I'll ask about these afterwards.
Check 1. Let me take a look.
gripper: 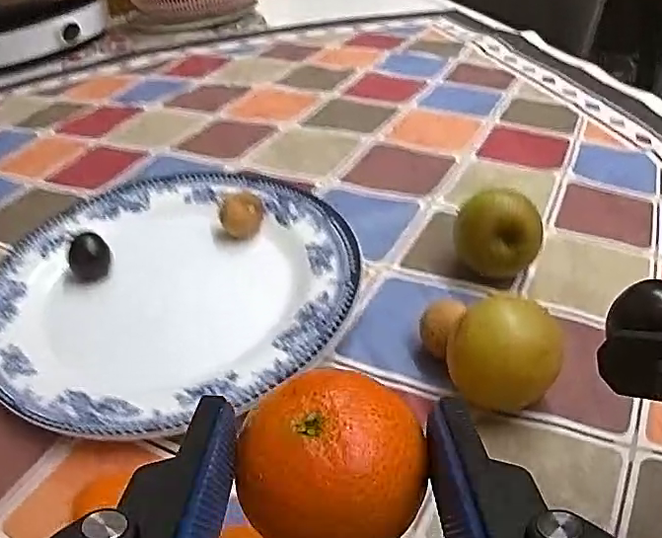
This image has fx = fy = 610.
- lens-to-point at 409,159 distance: 0.445 metres
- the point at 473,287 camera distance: 0.322 metres
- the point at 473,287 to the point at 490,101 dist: 0.281 metres
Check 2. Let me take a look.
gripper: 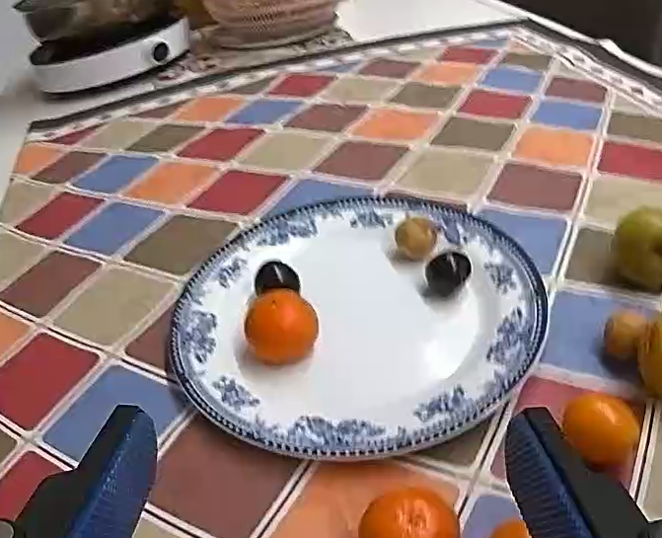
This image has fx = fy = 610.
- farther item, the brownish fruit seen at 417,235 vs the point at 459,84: the point at 459,84
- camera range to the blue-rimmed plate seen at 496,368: 0.300 metres
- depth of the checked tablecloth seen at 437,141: 0.531 metres
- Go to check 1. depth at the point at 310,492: 0.103 metres
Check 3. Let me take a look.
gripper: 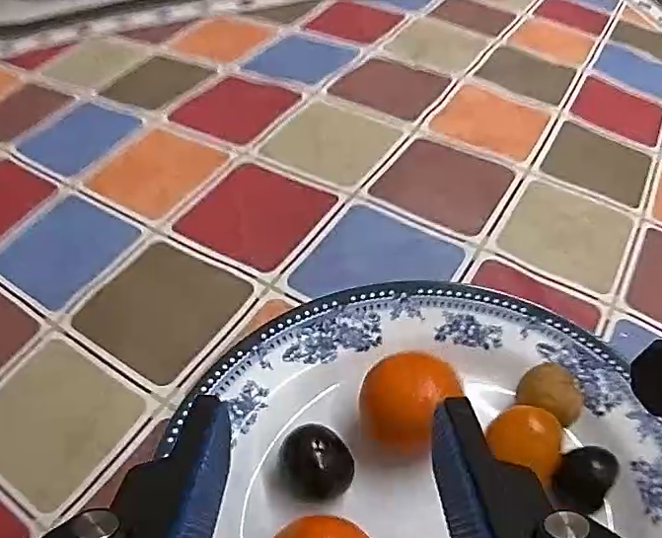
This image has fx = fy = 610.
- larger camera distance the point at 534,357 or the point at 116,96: the point at 116,96
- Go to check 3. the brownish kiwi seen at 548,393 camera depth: 0.225 metres
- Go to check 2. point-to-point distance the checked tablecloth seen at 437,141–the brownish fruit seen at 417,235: 0.181 metres
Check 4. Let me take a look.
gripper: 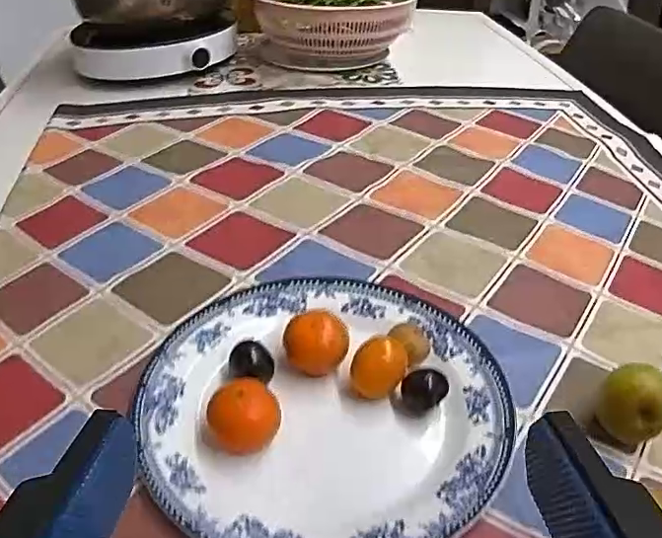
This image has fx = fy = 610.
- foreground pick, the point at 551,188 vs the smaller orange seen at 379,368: the smaller orange seen at 379,368
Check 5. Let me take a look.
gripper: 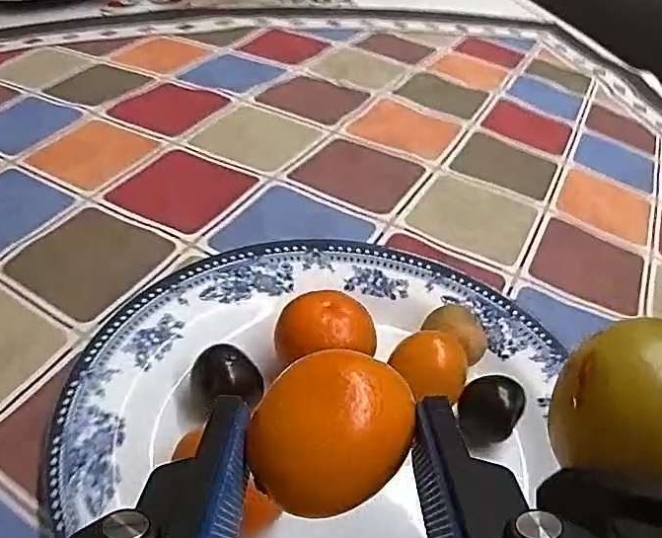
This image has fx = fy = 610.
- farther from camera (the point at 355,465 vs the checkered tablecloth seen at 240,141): the checkered tablecloth seen at 240,141
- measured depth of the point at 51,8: 0.578 metres
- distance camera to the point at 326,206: 0.344 metres
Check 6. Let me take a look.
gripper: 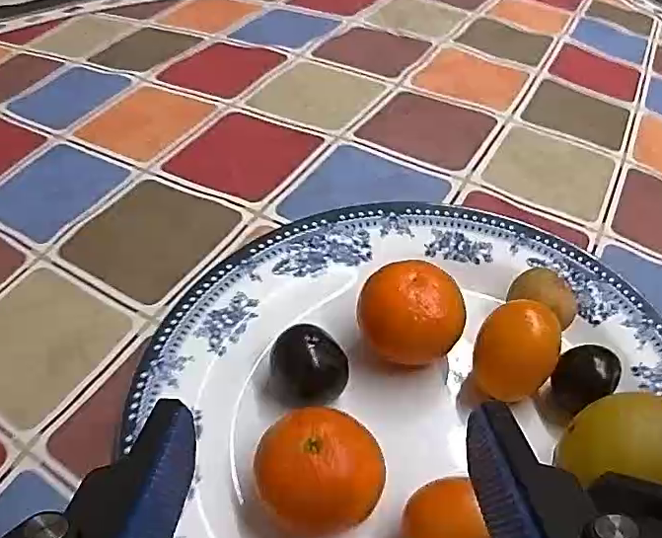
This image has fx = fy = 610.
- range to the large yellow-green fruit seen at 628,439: 0.158 metres
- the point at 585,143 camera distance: 0.344 metres
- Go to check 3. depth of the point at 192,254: 0.308 metres
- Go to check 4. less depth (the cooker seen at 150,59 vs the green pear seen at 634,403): the green pear
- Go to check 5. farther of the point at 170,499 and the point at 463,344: the point at 463,344
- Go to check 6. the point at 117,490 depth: 0.091 metres
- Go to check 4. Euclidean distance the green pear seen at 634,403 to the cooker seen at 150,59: 0.692 metres
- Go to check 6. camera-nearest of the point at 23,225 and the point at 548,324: the point at 548,324
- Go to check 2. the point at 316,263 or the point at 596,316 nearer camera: the point at 596,316
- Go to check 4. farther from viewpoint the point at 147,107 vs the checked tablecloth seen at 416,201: the point at 147,107
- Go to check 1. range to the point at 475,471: 0.093 metres
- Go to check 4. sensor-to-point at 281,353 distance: 0.385 metres
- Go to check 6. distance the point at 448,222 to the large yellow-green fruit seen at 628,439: 0.138 metres
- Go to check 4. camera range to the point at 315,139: 0.643 metres
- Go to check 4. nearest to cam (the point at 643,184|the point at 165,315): the point at 165,315
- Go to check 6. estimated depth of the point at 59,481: 0.194 metres
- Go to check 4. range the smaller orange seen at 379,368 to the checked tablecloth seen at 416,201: 0.238 metres
